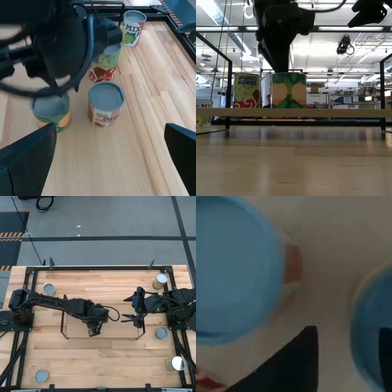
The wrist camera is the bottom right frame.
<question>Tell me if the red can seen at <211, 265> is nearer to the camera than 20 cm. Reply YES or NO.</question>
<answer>YES</answer>
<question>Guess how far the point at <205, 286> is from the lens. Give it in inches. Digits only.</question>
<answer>5.0</answer>
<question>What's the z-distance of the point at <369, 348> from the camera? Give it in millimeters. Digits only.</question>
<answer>120</answer>
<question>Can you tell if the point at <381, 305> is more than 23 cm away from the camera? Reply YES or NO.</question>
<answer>NO</answer>
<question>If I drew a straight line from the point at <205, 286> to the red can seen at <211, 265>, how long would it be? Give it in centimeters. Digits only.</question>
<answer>1.0</answer>
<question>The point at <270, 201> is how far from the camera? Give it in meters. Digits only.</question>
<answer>0.173</answer>
